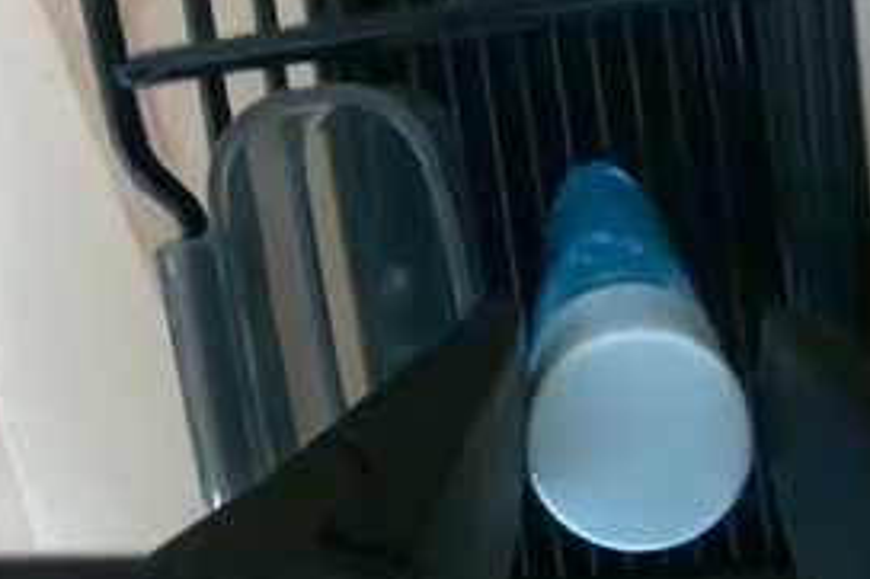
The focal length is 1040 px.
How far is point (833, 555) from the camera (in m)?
0.085
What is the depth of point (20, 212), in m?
0.246
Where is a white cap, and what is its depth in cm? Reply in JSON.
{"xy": [638, 414], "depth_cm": 8.9}
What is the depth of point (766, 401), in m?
0.102
